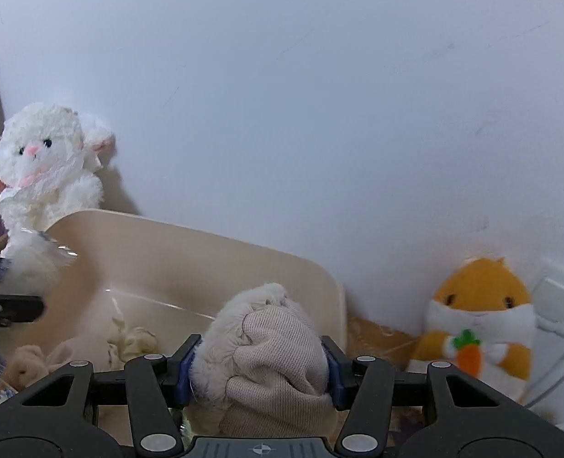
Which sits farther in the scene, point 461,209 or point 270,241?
point 270,241

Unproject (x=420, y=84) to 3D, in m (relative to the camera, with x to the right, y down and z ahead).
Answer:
(0.108, -0.115, 0.234)

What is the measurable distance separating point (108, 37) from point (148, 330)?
1.020 ft

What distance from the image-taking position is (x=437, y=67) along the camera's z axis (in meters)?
0.221

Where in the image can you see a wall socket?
[561,305]

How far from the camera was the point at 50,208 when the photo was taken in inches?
12.25

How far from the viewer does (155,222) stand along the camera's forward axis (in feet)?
0.991

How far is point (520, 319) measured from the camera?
231 millimetres

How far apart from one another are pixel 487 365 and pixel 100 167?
444 millimetres

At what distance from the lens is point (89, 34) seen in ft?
0.932

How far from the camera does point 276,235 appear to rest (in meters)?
0.363

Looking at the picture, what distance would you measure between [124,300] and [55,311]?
0.084 m

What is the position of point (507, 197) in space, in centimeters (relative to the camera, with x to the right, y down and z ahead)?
(19.9, -3.3, 25.3)

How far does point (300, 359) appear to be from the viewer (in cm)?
9.9

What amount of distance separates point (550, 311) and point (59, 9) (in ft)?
2.131

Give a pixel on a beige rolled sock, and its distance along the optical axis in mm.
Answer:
(268, 355), 97 mm

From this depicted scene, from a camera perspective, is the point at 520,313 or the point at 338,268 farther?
the point at 338,268

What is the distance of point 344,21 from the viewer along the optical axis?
0.225m

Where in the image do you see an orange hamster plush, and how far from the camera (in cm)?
(478, 323), 23.9 cm

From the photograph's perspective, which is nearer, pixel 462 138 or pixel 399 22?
pixel 399 22
